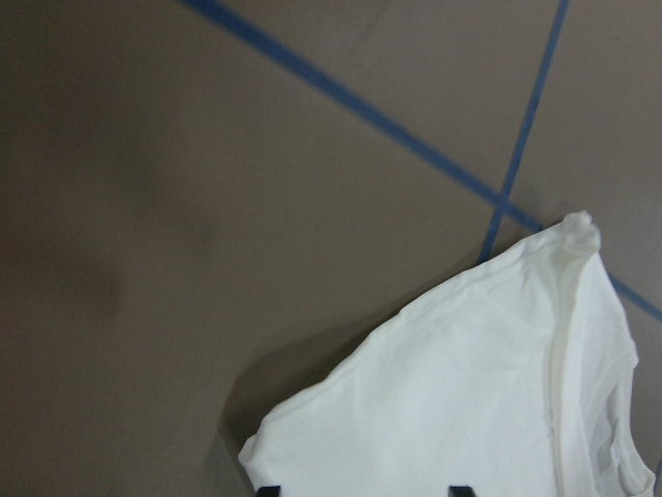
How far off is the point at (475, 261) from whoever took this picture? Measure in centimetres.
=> Around 31.1 centimetres.
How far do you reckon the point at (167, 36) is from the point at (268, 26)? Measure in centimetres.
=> Around 4.6 centimetres.
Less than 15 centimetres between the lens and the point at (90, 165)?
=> Nope.
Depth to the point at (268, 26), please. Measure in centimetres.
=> Around 21.6 centimetres.
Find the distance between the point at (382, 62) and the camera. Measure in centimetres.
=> Around 25.2 centimetres.
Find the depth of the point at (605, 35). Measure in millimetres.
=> Around 360 millimetres.
